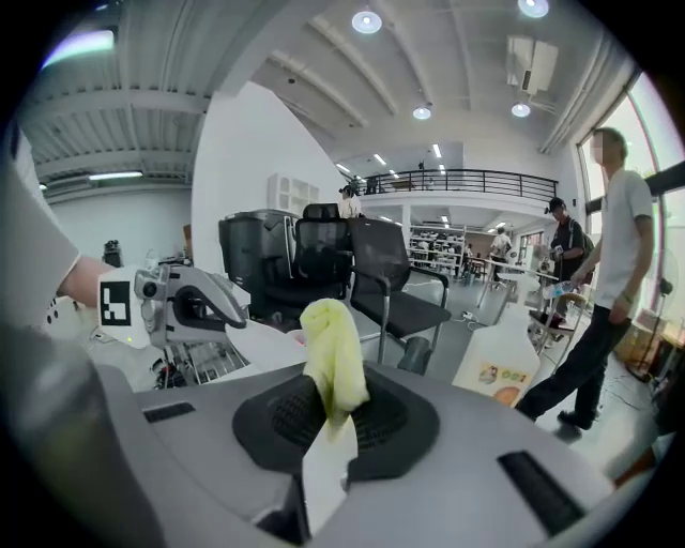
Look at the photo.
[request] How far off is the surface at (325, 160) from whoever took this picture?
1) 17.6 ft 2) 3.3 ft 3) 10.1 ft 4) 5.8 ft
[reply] 3
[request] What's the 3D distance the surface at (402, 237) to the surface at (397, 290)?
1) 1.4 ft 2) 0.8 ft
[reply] 1
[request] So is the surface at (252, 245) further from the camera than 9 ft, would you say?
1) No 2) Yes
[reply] 1
